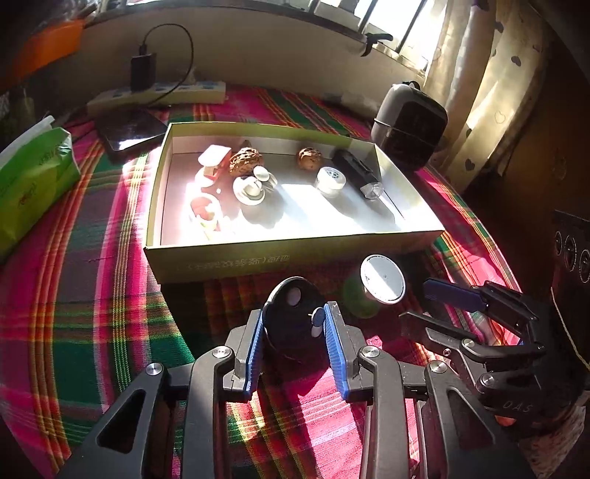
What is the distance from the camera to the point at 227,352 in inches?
3.03

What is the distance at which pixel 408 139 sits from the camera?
280mm

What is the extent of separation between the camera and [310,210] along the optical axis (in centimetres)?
19.4

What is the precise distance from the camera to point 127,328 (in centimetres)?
9.7

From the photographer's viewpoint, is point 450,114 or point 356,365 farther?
point 450,114

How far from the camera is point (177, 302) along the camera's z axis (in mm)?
117

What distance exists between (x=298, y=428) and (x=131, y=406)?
0.282 feet

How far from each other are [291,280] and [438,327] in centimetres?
8.9

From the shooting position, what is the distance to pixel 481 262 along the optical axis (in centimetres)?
25.4

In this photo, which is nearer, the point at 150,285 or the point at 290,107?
the point at 150,285

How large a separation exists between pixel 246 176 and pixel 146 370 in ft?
0.509

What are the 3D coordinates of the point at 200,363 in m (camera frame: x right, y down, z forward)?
(-0.034, 0.041, 0.070)

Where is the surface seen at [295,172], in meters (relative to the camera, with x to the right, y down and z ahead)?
(0.001, -0.079, 0.221)

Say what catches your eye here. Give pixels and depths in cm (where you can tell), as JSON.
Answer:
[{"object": "plaid cloth", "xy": [92, 295]}, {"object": "shallow box", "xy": [295, 258], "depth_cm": 13.8}]

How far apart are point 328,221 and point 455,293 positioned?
4.92 inches

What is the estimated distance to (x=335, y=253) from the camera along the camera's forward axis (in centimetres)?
14.9

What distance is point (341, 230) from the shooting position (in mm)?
191

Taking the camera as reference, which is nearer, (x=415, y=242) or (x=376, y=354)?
(x=376, y=354)
